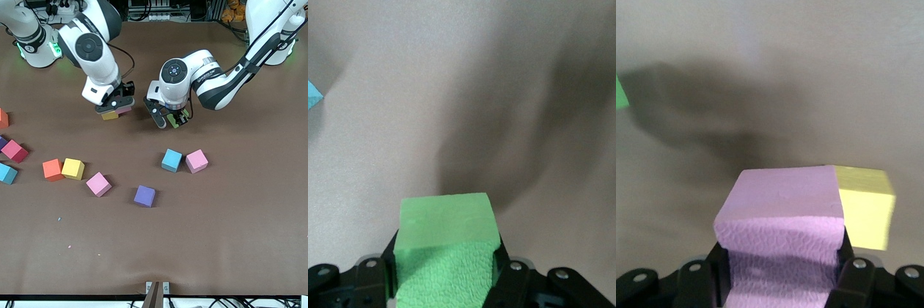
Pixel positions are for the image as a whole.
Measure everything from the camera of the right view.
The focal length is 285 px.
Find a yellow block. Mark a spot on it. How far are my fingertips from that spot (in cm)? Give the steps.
Where the fingertips would meet: pixel (785, 236), depth: about 16.4 cm
Yellow block: pixel (866, 209), depth: about 26.1 cm
Ahead = object depth - fingertip depth = 26.1 - 16.4 = 9.7 cm
Right of the fingertips: about 6.8 cm
Down from the fingertips: about 1.1 cm
Total distance = sqrt(ahead^2 + right^2 + down^2) = sqrt(9.7^2 + 6.8^2 + 1.1^2) = 11.9 cm
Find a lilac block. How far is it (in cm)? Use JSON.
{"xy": [780, 235], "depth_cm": 12.5}
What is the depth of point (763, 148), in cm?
32.0
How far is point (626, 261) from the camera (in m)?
0.385
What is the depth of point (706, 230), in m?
0.359
